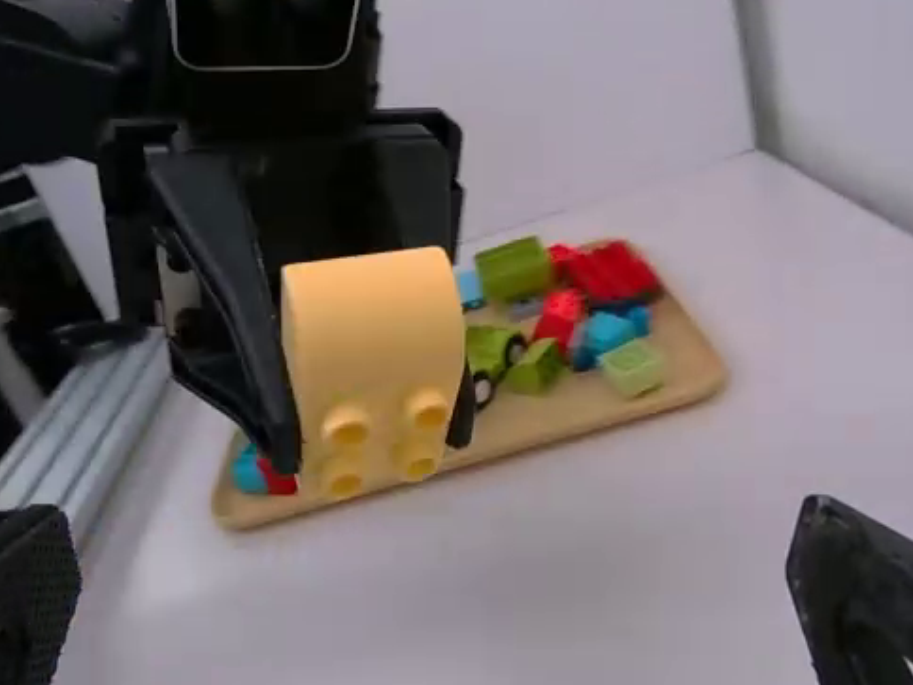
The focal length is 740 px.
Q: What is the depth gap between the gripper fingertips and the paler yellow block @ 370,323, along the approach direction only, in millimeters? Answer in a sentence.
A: The gripper's remaining advance to be level with the paler yellow block @ 370,323 is 46 mm.
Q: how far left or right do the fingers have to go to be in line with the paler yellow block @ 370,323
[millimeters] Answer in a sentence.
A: Centering the tool tip on the paler yellow block @ 370,323 calls for a sideways translation of 11 mm to the left.
